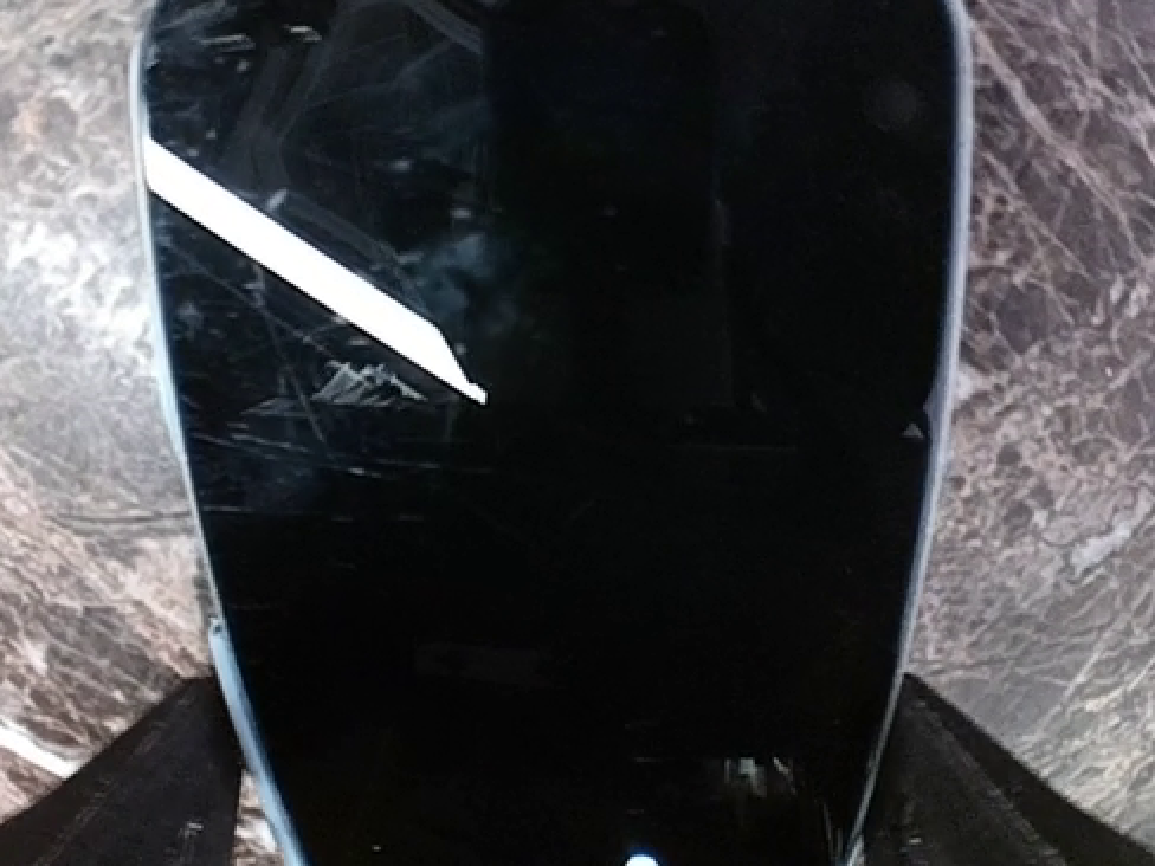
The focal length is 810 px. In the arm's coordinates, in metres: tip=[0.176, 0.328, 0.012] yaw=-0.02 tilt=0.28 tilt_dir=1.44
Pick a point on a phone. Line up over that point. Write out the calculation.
Phone: pixel (557, 389)
Spot straight below the gripper: (549, 731)
Gap right in the image ≈ 0.001 m
Gap up in the image ≈ 0.047 m
Image right, in the arm's axes = (cos(yaw), sin(yaw)) = (cos(-0.02), sin(-0.02)) = (1.000, -0.020)
Image up, in the arm's axes = (-sin(yaw), cos(yaw)) = (0.020, 1.000)
Move = gap right × image right + gap up × image up = 0.001 × (1.000, -0.020) + 0.047 × (0.020, 1.000) = (0.002, 0.047) m
New position = tip + move = (0.176, 0.328) + (0.002, 0.047) = (0.178, 0.375) m
Distance to move = √(0.002² + 0.047²) = 0.047 m
Already lined up (within 0.02 m)? 0.047 ≥ 0.02, so no
